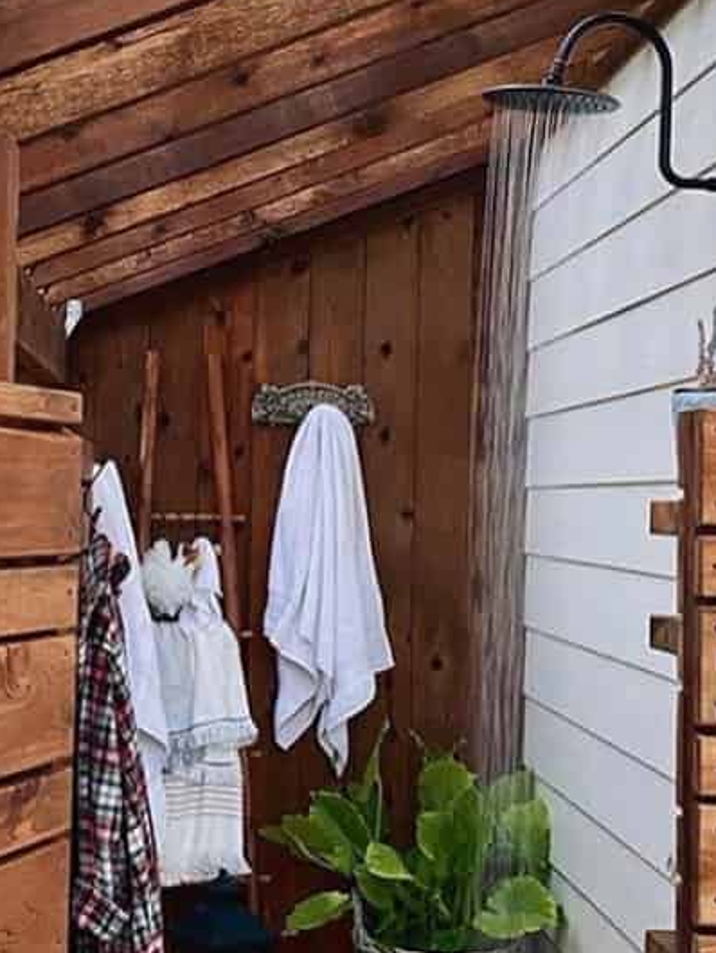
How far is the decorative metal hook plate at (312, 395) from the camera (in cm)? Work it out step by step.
Edges: (251, 404), (374, 404)
True size: about 34.3 cm
Size in pixels = 374 - 251 = 123 px
Focal length: about 1510 px
Depth = focal length * true size / size in pixels = 1510 * 34.3 / 123 = 421.1 cm
